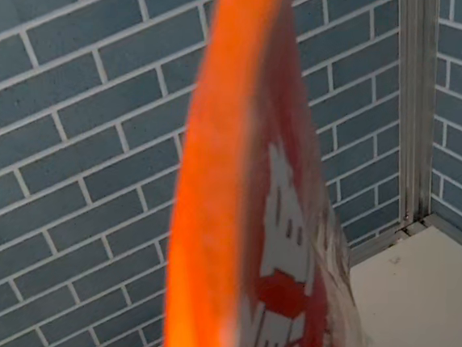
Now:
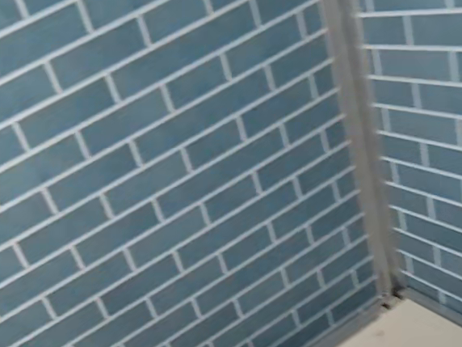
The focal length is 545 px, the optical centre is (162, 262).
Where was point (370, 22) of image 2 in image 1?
out of view
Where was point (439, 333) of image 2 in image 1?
out of view
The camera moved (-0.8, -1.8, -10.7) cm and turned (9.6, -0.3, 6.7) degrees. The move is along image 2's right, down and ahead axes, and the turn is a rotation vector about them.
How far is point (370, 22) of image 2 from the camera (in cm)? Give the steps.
Match in image 1: out of view, so can't triangulate
Depth ≈ 73.3 cm
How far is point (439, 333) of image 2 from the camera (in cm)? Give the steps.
Match in image 1: out of view, so can't triangulate
Depth ≈ 81.0 cm
